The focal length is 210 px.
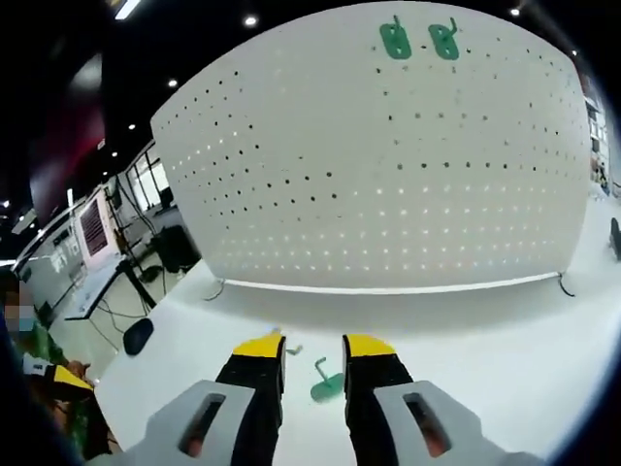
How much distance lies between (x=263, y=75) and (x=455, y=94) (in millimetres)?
201

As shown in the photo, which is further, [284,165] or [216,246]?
[216,246]

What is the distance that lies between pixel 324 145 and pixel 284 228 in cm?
12.3

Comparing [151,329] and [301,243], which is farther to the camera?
[151,329]

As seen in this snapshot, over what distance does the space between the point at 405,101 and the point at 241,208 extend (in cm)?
24.5

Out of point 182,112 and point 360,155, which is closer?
point 360,155

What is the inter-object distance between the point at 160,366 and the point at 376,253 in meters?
0.390

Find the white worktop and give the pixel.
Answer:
(484,369)

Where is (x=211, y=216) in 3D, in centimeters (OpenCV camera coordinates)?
(-16.9, -3.8, 30.8)

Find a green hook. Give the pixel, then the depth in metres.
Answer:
[328, 383], 0.180 metres

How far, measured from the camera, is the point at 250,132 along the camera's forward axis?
21.1 centimetres

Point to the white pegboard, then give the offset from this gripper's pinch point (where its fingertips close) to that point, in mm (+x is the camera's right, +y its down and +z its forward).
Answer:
(389, 176), offset (67, -121, 67)

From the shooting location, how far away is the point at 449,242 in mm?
208

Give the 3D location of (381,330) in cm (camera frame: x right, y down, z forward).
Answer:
(8.5, 11.3, 22.8)

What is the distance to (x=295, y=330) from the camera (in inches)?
10.32

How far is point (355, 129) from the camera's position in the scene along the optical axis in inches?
7.05

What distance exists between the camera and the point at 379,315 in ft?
0.820

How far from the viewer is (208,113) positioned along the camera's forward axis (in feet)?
0.685

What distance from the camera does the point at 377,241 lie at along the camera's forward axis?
0.240m

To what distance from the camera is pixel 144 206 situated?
397.7 cm
